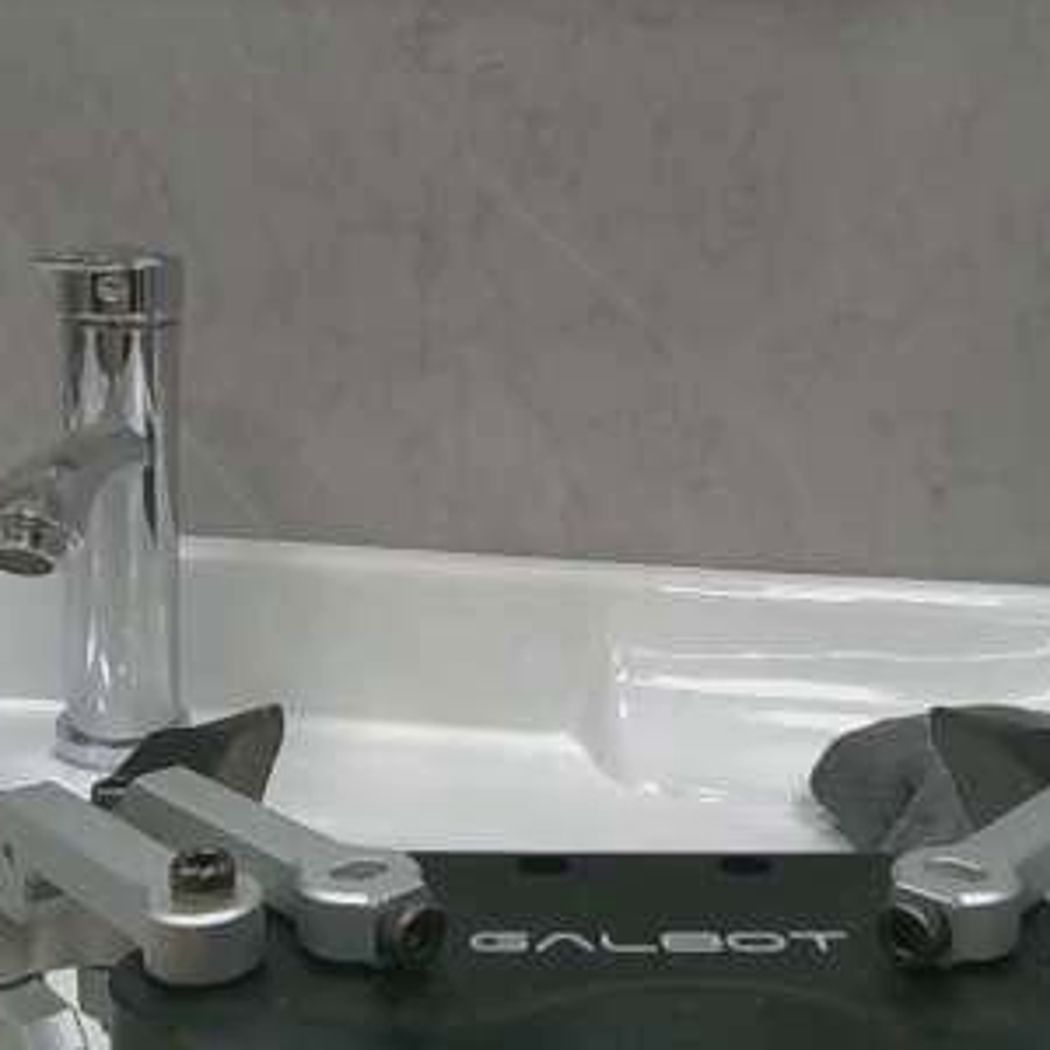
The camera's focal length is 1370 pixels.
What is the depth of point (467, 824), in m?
0.486
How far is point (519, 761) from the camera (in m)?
0.532
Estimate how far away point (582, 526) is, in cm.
57.4
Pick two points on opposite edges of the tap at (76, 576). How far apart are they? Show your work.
Real size: about 18.7 cm
Opposite edges: (71, 254), (79, 761)
Size in pixels = sqrt((79 - 71)^2 + (761 - 254)^2) = 507 px
